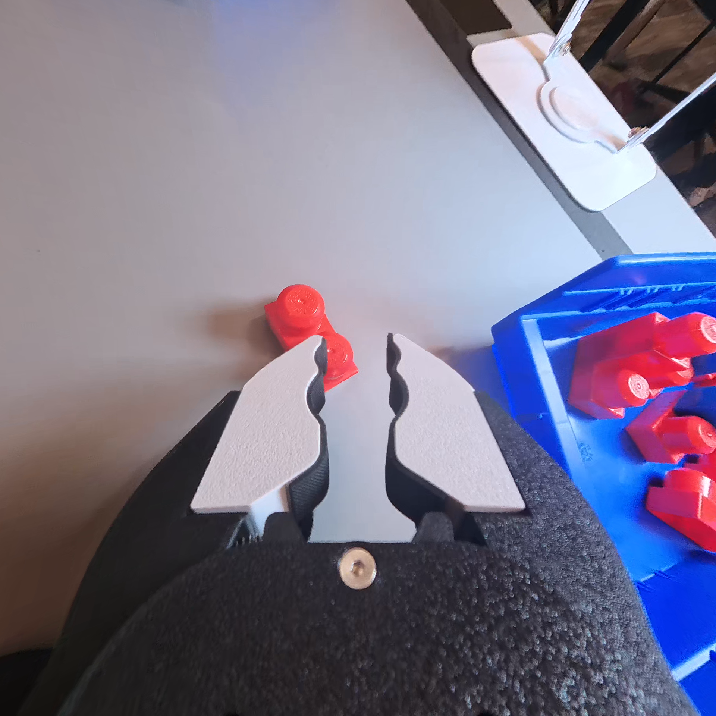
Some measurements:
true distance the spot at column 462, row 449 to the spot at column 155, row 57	34 cm.
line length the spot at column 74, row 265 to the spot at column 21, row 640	19 cm.
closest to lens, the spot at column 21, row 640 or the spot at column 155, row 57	The spot at column 21, row 640.
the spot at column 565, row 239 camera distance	29 cm.
